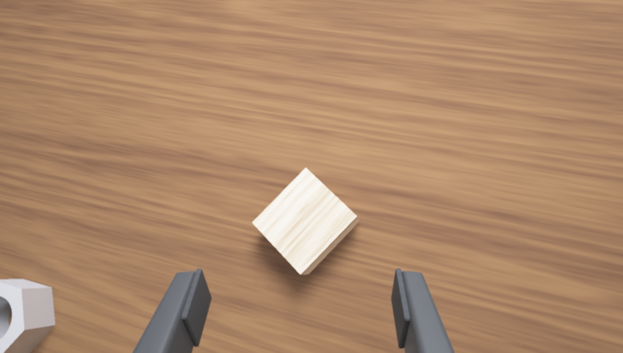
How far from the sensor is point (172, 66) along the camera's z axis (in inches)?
8.28

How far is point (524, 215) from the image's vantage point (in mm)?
158

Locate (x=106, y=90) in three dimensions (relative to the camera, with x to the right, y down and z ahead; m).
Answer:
(-0.117, -0.049, 0.215)

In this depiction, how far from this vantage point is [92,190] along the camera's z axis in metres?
0.200

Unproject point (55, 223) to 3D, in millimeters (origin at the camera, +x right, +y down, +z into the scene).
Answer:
(-135, 25, 200)

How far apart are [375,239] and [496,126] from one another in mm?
74

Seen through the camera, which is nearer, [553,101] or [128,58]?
[553,101]

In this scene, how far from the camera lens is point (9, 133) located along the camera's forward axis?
220mm

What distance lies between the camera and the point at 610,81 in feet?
0.541

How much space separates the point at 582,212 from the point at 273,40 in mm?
165

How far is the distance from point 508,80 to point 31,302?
0.803 feet

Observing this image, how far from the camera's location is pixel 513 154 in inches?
6.50

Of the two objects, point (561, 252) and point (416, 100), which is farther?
point (416, 100)

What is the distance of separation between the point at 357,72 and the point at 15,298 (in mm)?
193

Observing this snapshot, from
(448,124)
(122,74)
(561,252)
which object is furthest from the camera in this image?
(122,74)

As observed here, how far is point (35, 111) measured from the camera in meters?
0.221

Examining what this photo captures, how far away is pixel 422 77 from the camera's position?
18.1cm
